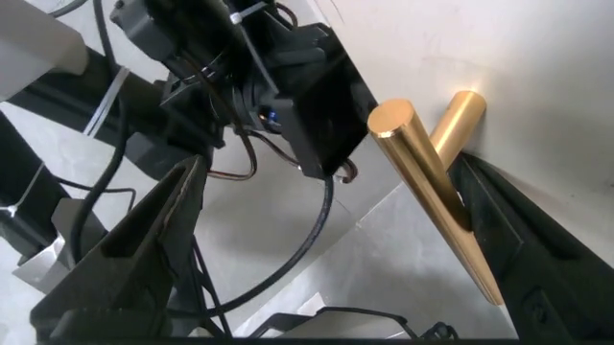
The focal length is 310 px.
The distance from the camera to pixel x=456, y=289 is 66.4 cm.
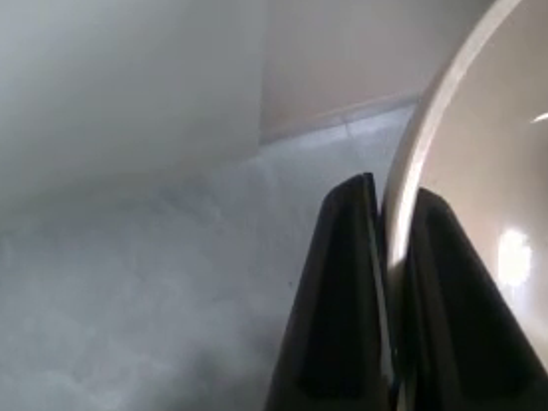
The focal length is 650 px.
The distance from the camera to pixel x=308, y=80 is 65.1 cm.
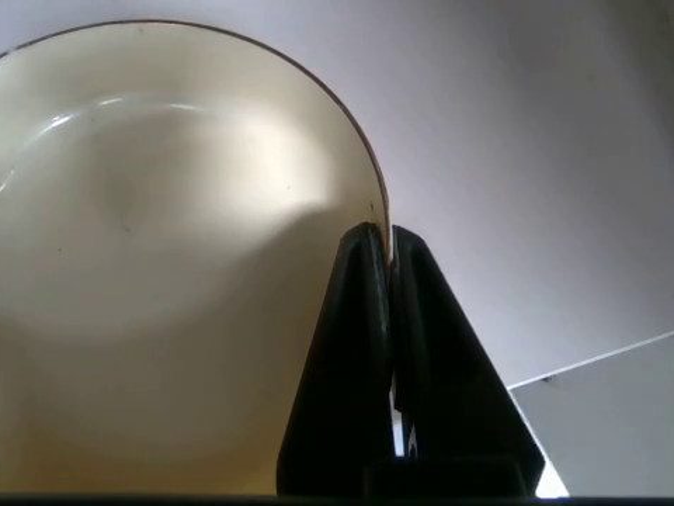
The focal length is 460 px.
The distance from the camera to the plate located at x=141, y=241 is 14.7 cm.
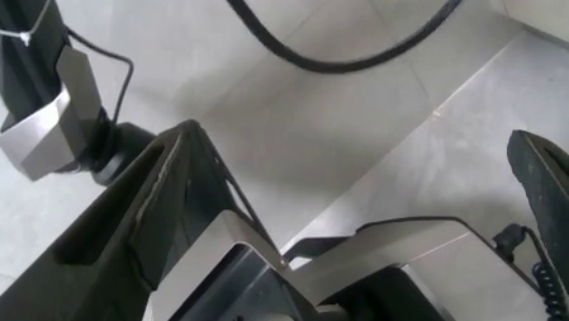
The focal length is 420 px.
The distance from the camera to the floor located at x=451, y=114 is 87.8 cm.
